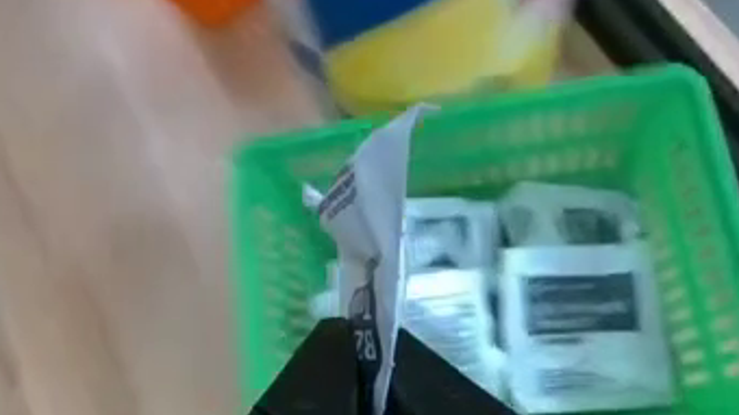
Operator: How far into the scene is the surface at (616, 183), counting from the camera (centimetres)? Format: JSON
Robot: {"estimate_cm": 26.9}
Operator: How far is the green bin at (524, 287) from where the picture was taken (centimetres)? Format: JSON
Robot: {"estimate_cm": 24.4}
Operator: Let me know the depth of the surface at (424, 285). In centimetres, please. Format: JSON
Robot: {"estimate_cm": 23.4}
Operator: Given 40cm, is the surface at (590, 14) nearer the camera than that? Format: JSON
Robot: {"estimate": true}
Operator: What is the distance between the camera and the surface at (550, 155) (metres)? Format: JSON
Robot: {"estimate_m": 0.262}
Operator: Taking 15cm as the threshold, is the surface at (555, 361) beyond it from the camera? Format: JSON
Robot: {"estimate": true}
